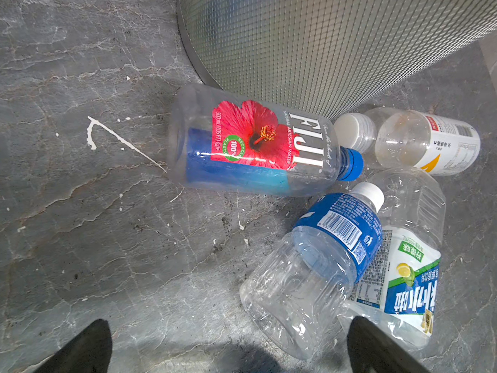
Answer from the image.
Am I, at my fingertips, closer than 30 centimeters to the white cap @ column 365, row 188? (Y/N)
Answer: Y
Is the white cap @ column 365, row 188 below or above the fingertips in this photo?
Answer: above
